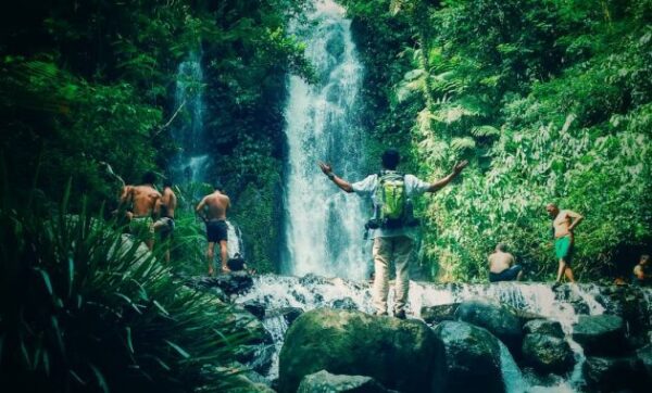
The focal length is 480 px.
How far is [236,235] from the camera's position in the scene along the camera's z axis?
657 inches

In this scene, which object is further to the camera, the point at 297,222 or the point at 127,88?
the point at 297,222

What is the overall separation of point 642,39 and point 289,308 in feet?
35.3

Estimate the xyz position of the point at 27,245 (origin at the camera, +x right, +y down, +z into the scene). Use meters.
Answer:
(-1.66, 0.27, 2.67)

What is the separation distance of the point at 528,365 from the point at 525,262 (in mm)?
6699

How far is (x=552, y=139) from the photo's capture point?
548 inches

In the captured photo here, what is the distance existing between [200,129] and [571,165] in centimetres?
1397

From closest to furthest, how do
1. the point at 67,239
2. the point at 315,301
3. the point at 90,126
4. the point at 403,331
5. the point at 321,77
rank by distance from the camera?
the point at 67,239, the point at 403,331, the point at 90,126, the point at 315,301, the point at 321,77

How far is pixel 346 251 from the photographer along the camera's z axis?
19328 mm

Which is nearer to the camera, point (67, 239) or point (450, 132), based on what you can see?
point (67, 239)

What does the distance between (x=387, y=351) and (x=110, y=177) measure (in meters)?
6.99

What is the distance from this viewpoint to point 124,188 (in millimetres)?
9219

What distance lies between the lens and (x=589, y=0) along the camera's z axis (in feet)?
48.2

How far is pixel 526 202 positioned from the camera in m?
13.7

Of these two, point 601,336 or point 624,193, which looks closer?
point 601,336

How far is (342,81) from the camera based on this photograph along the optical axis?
2233 cm

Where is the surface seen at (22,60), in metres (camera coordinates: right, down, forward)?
(-3.53, -1.58, 5.59)

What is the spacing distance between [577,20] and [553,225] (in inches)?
292

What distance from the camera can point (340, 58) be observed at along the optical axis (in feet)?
75.5

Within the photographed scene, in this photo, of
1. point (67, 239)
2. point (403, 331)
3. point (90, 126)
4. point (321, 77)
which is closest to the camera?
point (67, 239)

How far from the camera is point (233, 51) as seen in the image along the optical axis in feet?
61.9

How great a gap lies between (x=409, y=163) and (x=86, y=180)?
572 inches

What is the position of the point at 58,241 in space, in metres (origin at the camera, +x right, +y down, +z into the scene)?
(-1.52, 0.26, 2.73)
